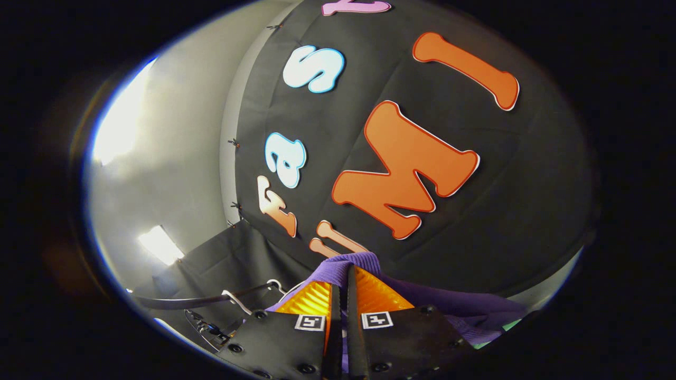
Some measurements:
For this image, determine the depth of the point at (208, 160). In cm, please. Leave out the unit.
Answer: 85.1
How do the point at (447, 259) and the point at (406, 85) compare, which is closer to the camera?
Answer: point at (406, 85)
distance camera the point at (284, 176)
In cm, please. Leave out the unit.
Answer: 64.9
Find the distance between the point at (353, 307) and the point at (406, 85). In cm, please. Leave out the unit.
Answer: 47.5
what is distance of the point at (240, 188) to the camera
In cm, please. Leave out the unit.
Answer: 87.4
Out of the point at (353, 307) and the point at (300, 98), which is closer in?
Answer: point at (353, 307)
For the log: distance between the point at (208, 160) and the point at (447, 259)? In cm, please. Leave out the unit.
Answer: 141.9
